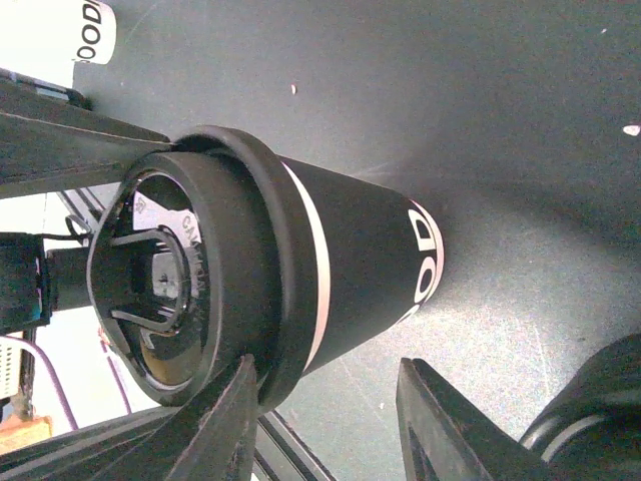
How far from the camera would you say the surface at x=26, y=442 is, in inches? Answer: roughly 25.9 in
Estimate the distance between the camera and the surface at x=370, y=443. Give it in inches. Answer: roughly 8.4 in
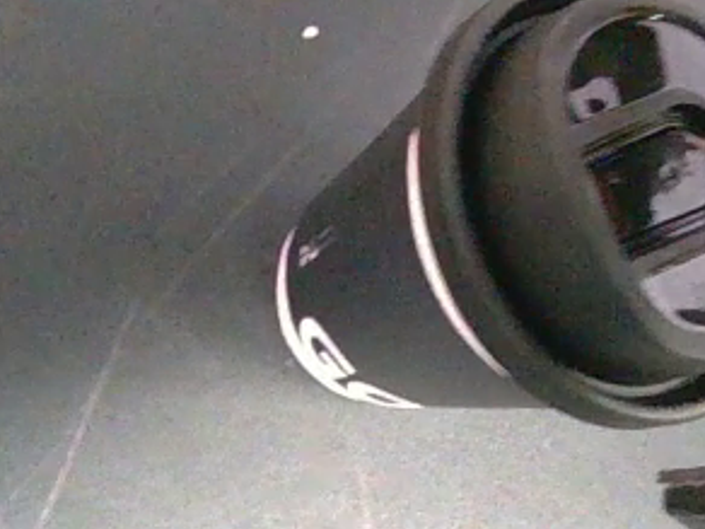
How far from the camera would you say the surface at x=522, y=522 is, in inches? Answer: roughly 10.9 in
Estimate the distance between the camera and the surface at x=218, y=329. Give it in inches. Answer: roughly 9.8 in
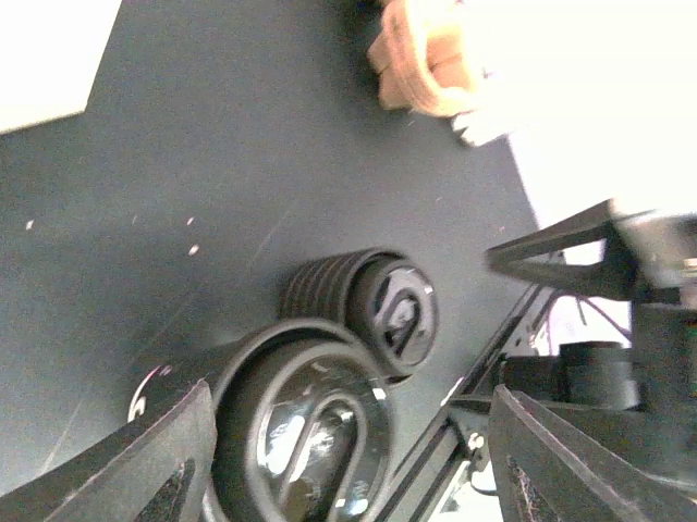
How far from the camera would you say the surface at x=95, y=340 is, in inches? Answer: roughly 8.2 in
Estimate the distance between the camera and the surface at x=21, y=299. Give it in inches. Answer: roughly 7.5 in
